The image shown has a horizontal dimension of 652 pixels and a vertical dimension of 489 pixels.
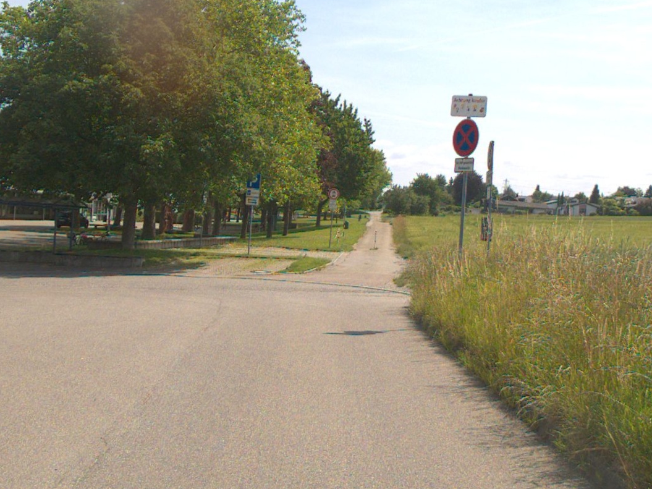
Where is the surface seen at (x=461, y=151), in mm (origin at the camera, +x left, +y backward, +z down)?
(-2238, -16463, -1463)

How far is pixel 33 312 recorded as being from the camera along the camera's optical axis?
19.2 m

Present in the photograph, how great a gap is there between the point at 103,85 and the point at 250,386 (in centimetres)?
2720

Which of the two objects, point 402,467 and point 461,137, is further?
point 461,137

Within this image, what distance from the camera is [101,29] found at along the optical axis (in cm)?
3661

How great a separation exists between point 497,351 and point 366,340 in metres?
4.07

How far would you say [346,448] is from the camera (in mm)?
7179

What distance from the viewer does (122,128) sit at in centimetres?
3478

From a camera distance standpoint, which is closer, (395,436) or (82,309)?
(395,436)

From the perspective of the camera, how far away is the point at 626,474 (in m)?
5.90

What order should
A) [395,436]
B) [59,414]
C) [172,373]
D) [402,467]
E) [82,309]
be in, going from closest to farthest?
[402,467] < [395,436] < [59,414] < [172,373] < [82,309]

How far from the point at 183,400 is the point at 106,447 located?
6.08 ft

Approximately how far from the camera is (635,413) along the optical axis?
588cm

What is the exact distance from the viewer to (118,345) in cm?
1345

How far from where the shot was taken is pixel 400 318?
17.6 metres

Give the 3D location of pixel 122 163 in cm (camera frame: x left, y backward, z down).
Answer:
(734, -3603, -278)

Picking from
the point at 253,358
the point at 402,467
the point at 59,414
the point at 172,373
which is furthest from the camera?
the point at 253,358

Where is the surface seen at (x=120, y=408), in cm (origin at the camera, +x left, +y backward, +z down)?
(179, -875, 137)

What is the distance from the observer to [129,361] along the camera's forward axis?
1163 cm

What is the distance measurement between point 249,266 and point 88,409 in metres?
30.2

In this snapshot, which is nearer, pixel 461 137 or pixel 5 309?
pixel 461 137

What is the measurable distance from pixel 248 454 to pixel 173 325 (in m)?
9.55

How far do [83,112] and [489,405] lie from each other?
3049cm
